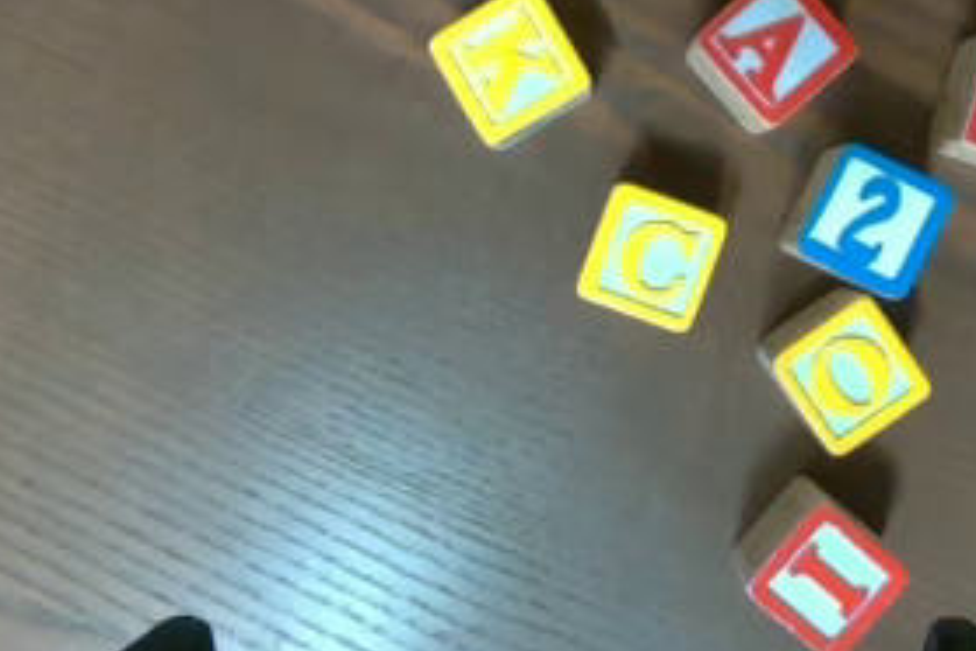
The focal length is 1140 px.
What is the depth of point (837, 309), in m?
0.281
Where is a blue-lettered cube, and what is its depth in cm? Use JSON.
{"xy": [869, 218], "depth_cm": 27.5}
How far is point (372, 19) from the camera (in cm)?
30.5
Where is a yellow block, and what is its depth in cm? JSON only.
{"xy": [512, 68], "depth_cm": 27.5}
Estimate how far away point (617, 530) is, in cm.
31.3
